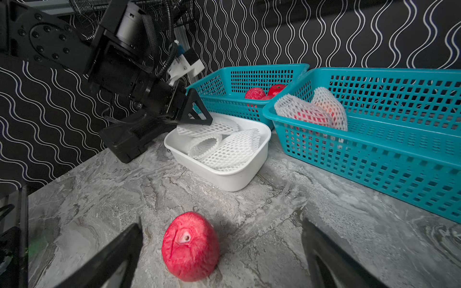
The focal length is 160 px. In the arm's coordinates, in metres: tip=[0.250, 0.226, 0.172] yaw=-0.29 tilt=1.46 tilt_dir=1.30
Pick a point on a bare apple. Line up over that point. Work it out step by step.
Bare apple: at (190, 246)
Spot straight below the gripper: below the picture
Gap right in the picture ~ -0.062 m
Gap up in the picture ~ 0.045 m
Picture right, in the arm's axes = (cos(yaw), sin(yaw)) = (cos(-0.29), sin(-0.29)) = (0.958, -0.286)
Picture up, in the arm's axes = (-sin(yaw), cos(yaw)) = (0.286, 0.958)
Move = gap right * picture right + gap up * picture up = -0.062 * (0.958, -0.286) + 0.045 * (0.286, 0.958) = (-0.047, 0.061) m
New position = tip + move = (0.250, 0.226) + (-0.047, 0.061) = (0.203, 0.287) m
Length of the move = sqrt((-0.047)**2 + 0.061**2) = 0.077 m
Lined up to begin with (within 0.02 m)? 0.077 >= 0.02, so no
